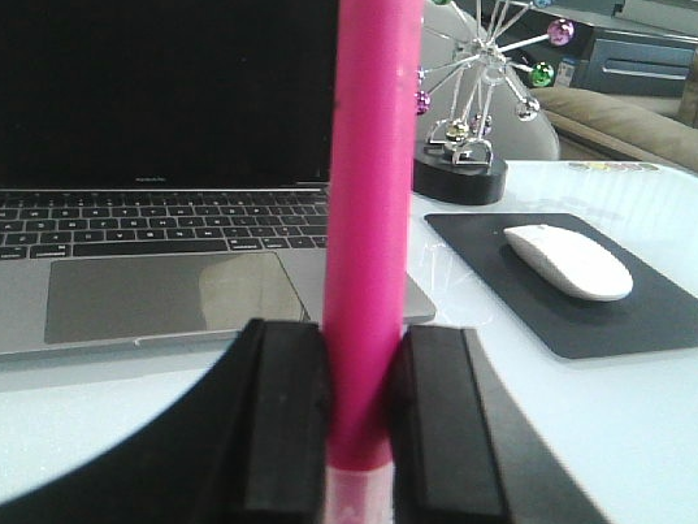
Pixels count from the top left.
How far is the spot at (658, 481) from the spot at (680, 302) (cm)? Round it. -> Around 21 centimetres, point to point.
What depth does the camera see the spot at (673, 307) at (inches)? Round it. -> Roughly 18 inches from the viewpoint.
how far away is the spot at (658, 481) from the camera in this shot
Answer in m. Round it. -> Its depth is about 0.31 metres.
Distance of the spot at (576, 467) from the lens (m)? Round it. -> Somewhere near 0.31 metres.
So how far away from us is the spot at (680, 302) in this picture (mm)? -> The depth is 478 millimetres.
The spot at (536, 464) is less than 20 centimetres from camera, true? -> yes
